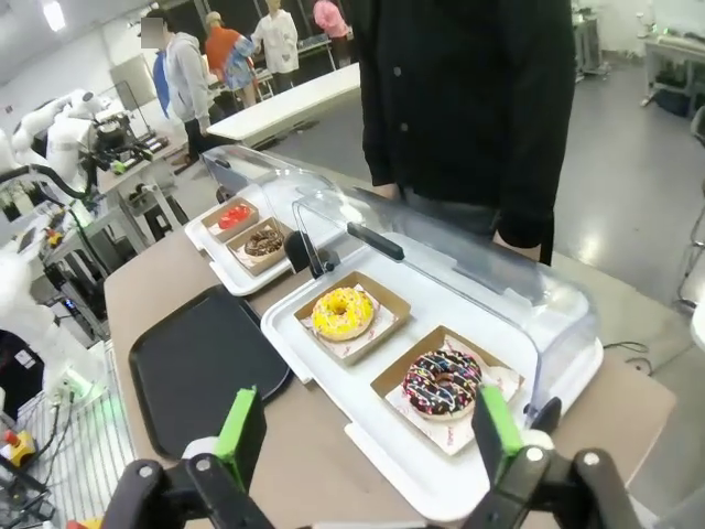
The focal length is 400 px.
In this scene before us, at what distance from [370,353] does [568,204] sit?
68.92 inches

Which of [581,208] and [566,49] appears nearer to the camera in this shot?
[566,49]

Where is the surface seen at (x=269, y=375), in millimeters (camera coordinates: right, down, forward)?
(-118, 151, 598)

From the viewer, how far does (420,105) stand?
544 millimetres

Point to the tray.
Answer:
(204, 365)

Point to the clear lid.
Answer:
[463, 266]

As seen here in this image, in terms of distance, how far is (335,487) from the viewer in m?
0.413

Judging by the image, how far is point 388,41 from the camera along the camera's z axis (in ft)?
1.734

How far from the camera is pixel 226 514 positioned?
7.8 centimetres

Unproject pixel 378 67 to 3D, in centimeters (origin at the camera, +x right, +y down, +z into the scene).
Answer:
(5.3, -34.3, 59.8)

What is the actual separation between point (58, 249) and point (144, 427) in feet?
5.282

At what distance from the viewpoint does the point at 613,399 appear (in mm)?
384

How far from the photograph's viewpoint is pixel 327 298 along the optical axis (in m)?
0.604

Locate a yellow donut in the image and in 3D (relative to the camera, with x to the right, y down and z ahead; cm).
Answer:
[343,314], at (-0.4, 5.4, 57.2)

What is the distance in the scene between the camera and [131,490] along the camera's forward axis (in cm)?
7.9

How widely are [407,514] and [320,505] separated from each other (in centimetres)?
10.2

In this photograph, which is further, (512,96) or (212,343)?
(212,343)

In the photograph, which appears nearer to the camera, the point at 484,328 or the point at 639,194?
the point at 484,328

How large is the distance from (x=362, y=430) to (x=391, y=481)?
0.075 m

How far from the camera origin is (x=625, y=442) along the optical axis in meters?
0.340
